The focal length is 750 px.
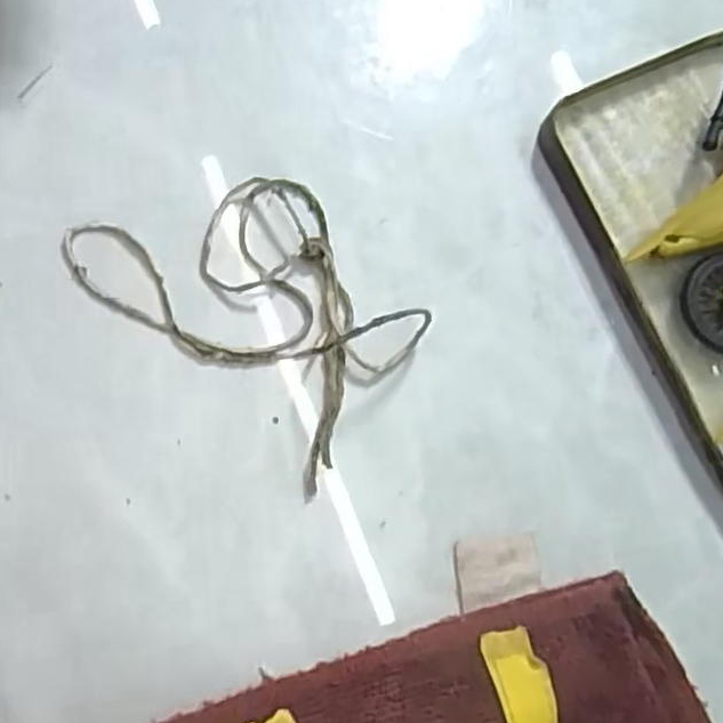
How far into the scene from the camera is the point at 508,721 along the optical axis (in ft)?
0.84

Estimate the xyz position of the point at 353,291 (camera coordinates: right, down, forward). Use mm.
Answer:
(-5, -27, 285)

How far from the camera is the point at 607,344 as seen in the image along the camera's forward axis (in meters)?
0.30

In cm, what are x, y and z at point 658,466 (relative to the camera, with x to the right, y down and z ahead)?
(10.6, 3.8, 29.4)

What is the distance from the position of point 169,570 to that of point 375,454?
0.08m

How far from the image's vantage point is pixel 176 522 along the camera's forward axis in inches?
10.23

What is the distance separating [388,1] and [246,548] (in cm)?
22.5

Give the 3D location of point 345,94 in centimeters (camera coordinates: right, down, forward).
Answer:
(-0.8, -10.9, 30.0)

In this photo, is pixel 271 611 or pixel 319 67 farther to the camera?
pixel 319 67

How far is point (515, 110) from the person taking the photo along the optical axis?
0.31m

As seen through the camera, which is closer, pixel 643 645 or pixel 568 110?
pixel 643 645

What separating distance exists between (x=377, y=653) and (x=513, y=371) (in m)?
0.11

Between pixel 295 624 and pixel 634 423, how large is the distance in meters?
0.14

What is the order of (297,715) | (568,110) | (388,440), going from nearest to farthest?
1. (297,715)
2. (388,440)
3. (568,110)

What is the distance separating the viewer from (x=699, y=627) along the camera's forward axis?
286 mm

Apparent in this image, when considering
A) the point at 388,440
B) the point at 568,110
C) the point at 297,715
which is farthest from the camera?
the point at 568,110

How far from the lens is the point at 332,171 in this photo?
0.30 m

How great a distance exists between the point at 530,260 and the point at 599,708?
15.6 centimetres

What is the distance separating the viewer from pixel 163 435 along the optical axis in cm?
26.2

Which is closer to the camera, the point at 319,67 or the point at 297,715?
the point at 297,715

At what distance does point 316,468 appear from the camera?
0.881ft

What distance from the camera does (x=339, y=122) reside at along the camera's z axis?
299mm

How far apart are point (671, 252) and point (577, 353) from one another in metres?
0.05
